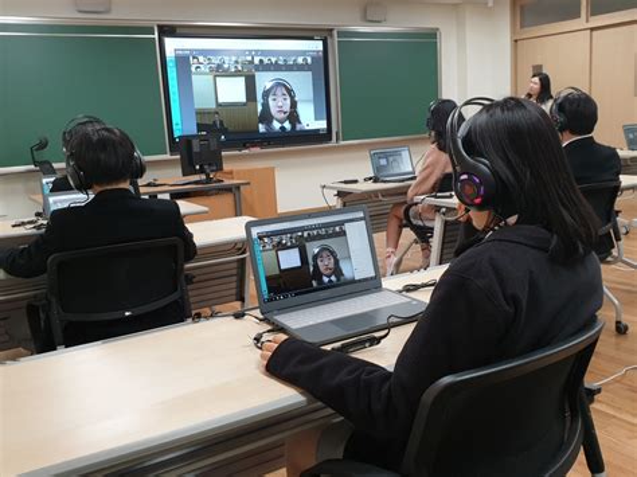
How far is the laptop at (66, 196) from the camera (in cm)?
321.9
